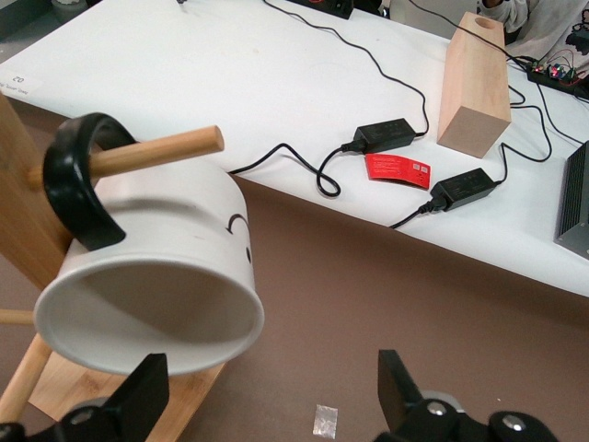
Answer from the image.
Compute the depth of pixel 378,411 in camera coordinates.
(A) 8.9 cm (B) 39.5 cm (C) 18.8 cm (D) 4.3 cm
B
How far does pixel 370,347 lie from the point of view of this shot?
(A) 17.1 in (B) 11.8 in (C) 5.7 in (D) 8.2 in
A
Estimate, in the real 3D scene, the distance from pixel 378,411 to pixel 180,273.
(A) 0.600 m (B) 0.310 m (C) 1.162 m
B
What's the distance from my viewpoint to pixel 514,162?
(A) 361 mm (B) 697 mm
B
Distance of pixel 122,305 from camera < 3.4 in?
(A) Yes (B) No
B
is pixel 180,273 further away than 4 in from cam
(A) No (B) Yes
B
